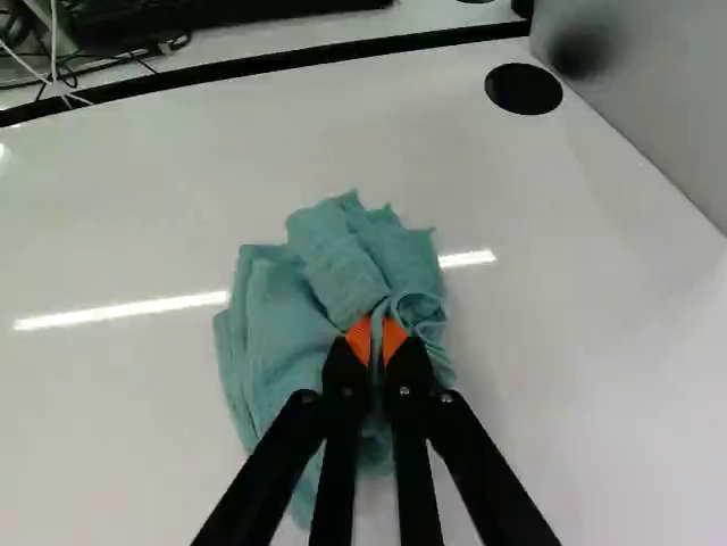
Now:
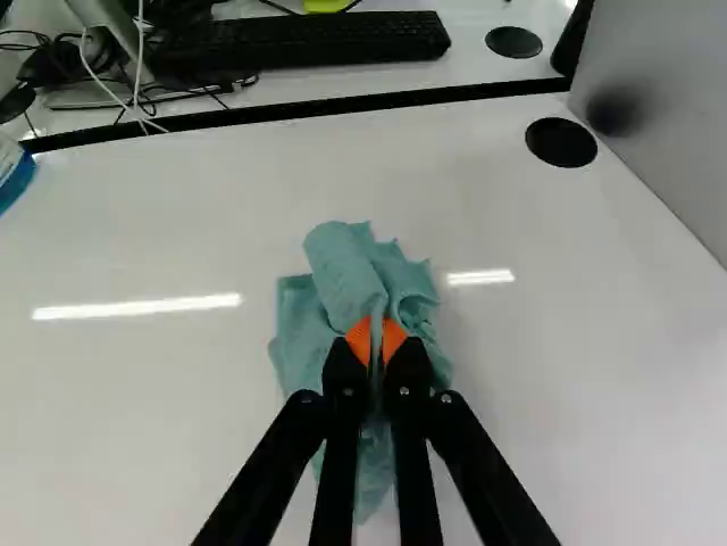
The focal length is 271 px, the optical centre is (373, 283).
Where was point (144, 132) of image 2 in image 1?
[68, 107]
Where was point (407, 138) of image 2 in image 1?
[356, 92]
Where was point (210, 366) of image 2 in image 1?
[136, 356]
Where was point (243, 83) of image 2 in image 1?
[173, 45]
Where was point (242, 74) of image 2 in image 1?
[172, 35]
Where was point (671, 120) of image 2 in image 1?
[637, 49]
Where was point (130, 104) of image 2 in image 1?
[49, 77]
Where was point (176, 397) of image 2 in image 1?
[99, 392]
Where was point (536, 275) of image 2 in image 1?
[499, 231]
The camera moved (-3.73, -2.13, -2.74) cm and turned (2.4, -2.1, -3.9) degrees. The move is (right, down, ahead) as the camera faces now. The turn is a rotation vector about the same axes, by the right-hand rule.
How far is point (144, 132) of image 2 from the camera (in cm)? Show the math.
Same point in image 1: (68, 107)
Lens distortion: too large to triangulate
Estimated depth: about 38.2 cm
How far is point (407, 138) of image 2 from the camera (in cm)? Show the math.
Same point in image 1: (356, 92)
Lens distortion: small
Without the rotation = (356, 92) rotated by (-2.4, 2.1, 3.9) degrees = (379, 108)
Parallax in y = 108 - 138 = -30 px
Pixels from centre = 108 - 283 = -175 px
Depth = (focal length * move down - pixels from centre * move ahead) / parallax = (271 * (-2.13) - (-175) * (-2.74)) / (-30) = (-577.23 - 479.5) / (-30) = -1056.73 / (-30) = 35.2 cm
